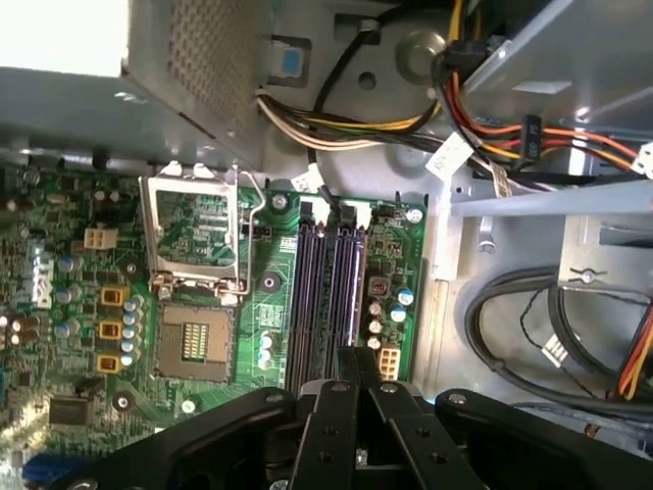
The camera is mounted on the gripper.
Operator: Has the CPU socket seen at (199, 332) got more than 0.1m of space between it and the camera?
Robot: yes
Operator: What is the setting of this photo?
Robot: Inside an open desktop computer case
Operator: How far does the camera sit from the spot at (271, 67)?
Robot: 0.218m
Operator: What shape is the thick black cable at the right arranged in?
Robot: It is coiled into a rounded loop.
Operator: Which one is deeper in the image, the spot at (207, 403) or the spot at (228, 169)?
Robot: the spot at (207, 403)
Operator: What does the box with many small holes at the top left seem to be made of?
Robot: Grey metal
